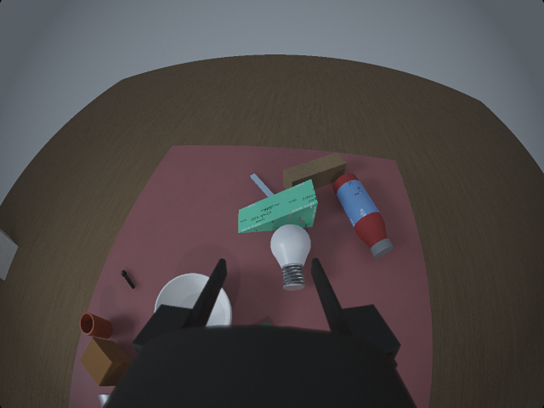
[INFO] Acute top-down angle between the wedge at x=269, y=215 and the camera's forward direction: 88°
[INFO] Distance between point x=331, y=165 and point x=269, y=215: 0.132 m
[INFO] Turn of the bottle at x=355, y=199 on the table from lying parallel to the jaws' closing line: 77°
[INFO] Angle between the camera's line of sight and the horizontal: 52°
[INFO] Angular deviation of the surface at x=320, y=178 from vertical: 0°
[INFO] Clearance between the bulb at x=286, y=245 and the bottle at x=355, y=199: 0.070 m
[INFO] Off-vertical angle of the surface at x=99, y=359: 90°
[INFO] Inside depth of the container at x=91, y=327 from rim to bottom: 0.035 m
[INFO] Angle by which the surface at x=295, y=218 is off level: 90°
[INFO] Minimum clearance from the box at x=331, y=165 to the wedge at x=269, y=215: 0.014 m
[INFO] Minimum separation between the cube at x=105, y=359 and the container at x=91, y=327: 0.009 m
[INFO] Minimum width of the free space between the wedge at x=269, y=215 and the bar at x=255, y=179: 0.010 m
